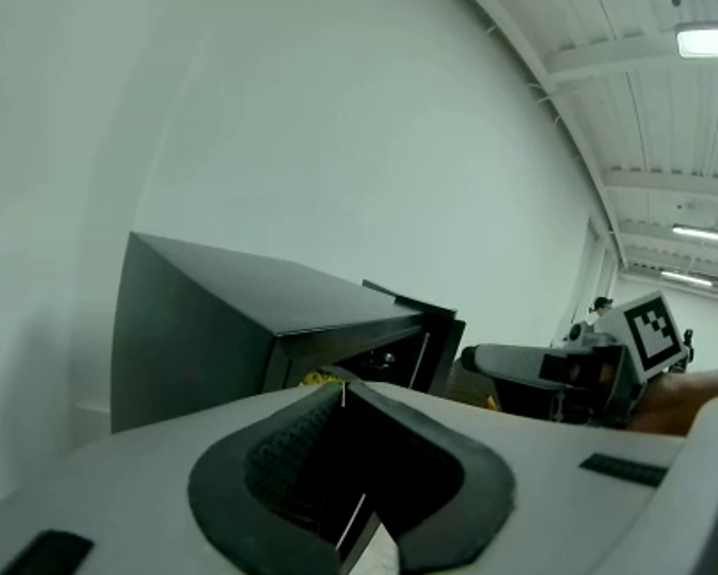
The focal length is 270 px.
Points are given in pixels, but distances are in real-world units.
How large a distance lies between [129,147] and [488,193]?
5.505 feet

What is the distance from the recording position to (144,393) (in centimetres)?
25.3

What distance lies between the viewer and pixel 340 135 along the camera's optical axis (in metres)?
0.878

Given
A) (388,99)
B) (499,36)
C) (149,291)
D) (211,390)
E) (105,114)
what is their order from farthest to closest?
(499,36), (388,99), (105,114), (149,291), (211,390)

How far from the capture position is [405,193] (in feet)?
3.622

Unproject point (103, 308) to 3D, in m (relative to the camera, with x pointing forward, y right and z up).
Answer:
(0.599, -0.748, -0.087)

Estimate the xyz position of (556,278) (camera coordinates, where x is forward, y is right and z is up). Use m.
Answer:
(2.297, 1.908, 0.041)

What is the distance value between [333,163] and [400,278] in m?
0.588

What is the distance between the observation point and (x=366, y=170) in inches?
38.39

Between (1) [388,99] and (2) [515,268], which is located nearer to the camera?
(1) [388,99]

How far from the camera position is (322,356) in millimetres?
190

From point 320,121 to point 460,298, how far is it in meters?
1.180

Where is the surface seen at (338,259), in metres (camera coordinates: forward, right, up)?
(1.014, -0.077, 0.108)

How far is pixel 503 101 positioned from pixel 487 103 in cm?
20.4

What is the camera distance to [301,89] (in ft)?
2.467

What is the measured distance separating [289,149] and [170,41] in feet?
1.699

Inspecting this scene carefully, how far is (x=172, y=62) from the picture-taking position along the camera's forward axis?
0.506m

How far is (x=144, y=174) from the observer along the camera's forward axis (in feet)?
1.882

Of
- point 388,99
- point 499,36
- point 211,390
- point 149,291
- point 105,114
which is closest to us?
point 211,390

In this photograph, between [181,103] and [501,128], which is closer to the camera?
[181,103]

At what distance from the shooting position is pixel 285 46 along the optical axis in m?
0.673

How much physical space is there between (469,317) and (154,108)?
1.790 meters

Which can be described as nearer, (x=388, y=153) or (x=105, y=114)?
(x=105, y=114)
